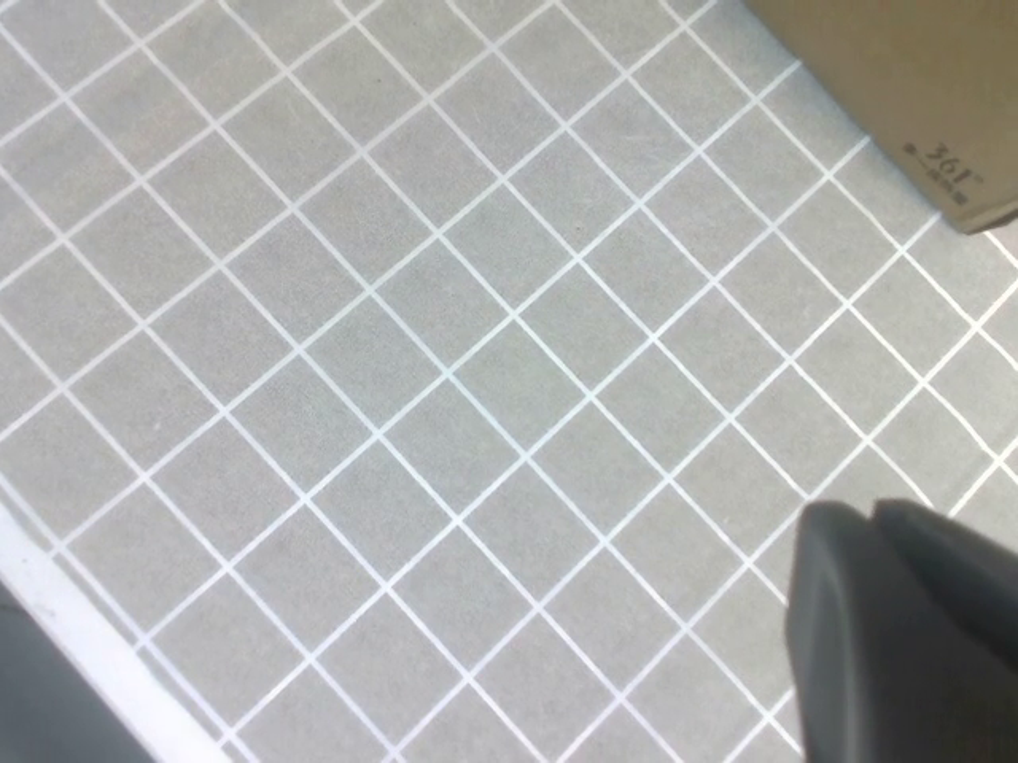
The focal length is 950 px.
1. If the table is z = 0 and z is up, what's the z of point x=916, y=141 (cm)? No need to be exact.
2 cm
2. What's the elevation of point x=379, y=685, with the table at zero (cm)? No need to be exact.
0 cm
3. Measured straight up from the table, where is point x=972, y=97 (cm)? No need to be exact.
7 cm
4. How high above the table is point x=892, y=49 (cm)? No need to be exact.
5 cm
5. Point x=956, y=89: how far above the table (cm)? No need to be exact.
6 cm
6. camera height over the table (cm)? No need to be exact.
39 cm
